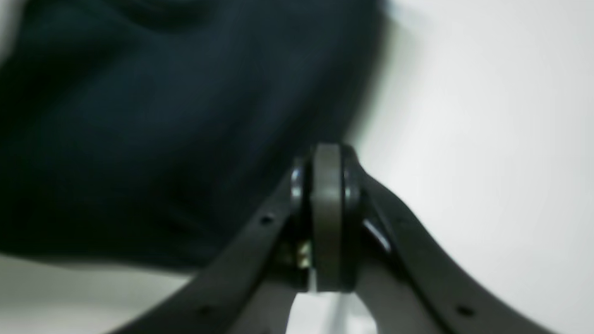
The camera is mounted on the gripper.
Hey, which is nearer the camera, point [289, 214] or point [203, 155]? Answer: Point [289, 214]
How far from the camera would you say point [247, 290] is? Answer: 0.063 metres
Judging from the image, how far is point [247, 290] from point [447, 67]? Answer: 0.242 metres
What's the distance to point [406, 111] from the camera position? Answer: 0.244 metres
